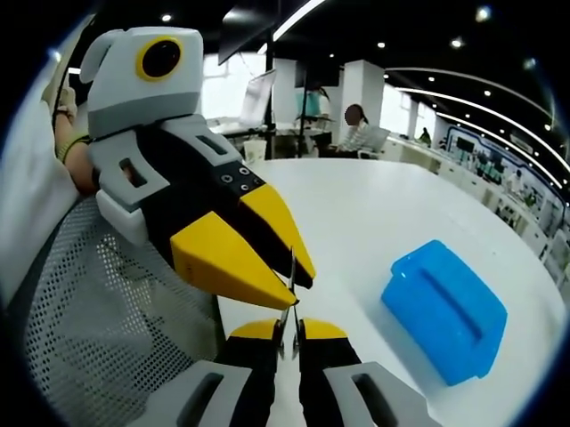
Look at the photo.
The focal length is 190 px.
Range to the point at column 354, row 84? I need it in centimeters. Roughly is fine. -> About 297 cm
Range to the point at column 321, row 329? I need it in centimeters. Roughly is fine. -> About 9 cm
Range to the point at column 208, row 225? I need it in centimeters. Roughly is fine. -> About 6 cm
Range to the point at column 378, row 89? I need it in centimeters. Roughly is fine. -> About 291 cm
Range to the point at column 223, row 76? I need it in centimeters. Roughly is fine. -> About 279 cm
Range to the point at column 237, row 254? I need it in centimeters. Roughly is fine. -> About 6 cm
